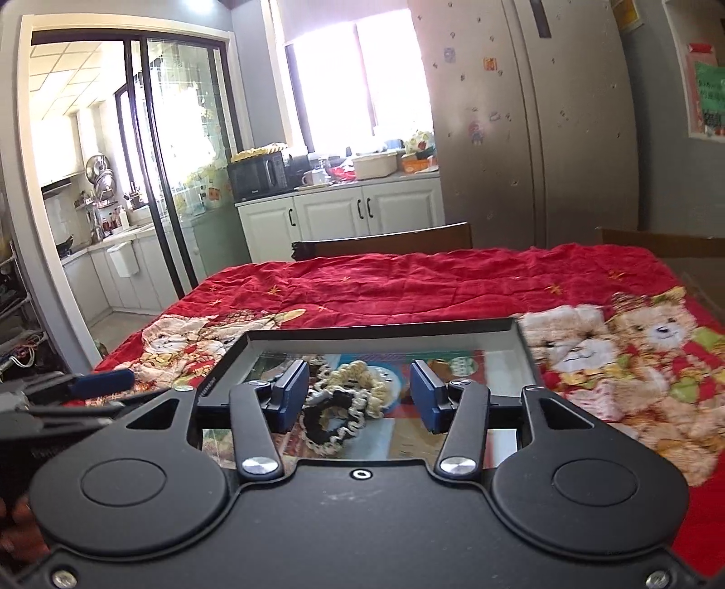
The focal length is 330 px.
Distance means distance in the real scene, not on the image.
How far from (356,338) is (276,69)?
238.8 cm

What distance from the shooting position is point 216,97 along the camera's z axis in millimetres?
2054

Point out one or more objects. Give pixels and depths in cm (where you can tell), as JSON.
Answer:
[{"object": "box", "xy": [385, 335], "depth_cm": 36.4}, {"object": "cream scrunchie", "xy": [357, 385]}]

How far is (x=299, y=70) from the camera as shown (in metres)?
2.08

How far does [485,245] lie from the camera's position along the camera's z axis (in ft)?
4.53

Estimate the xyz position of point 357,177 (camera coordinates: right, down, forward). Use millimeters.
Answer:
(-16, -626, 1901)

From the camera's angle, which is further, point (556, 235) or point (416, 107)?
point (416, 107)

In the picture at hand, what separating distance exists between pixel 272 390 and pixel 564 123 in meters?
1.44

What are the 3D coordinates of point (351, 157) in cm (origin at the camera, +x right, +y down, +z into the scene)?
(-5.3, -81.8, 207.4)

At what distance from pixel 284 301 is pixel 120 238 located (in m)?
2.85

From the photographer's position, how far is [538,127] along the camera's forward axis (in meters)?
1.10

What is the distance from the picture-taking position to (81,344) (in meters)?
1.10

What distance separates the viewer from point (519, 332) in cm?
31.1

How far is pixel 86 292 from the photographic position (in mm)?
2730

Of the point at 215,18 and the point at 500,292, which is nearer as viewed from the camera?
the point at 500,292

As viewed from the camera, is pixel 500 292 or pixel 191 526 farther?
pixel 500 292

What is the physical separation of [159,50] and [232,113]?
31.22 inches

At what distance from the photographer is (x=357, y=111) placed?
6.872 feet
